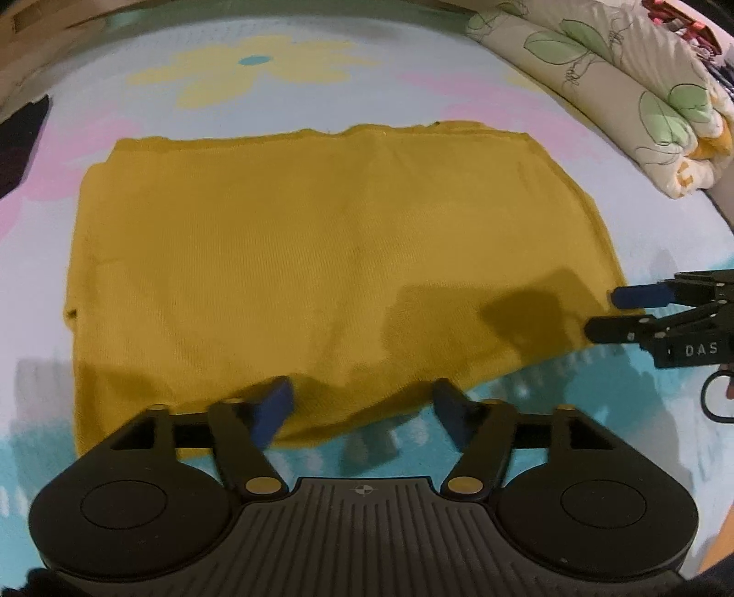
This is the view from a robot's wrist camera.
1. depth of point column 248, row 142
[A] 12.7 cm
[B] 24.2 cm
B
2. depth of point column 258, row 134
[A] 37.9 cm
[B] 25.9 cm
B
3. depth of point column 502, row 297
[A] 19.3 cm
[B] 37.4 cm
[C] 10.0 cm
A
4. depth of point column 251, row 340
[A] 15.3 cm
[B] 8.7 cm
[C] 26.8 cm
A
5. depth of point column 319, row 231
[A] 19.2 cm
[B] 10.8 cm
A
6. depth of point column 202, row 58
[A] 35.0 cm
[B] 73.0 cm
A
